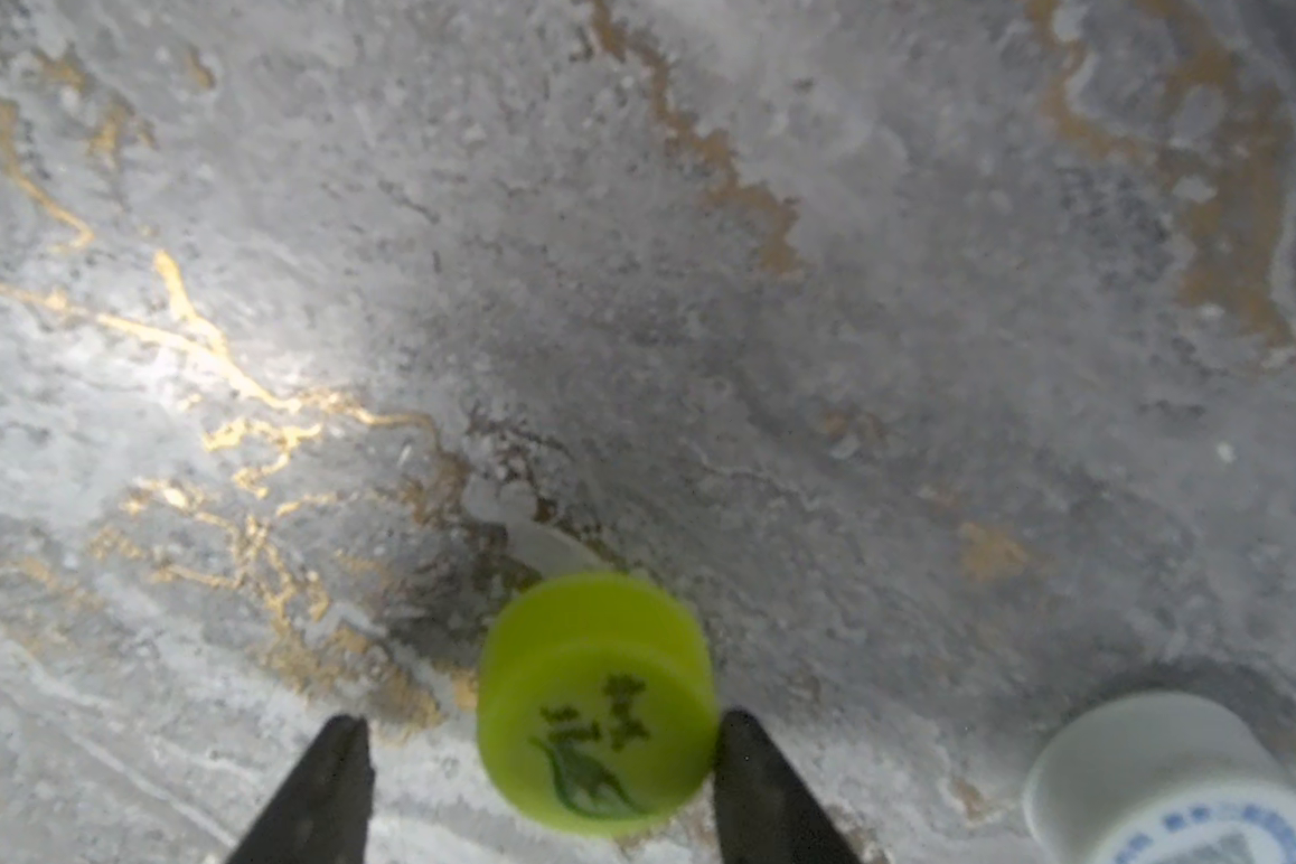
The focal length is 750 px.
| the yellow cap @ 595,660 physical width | 2.8 centimeters |
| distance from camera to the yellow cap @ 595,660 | 8.5 centimeters |
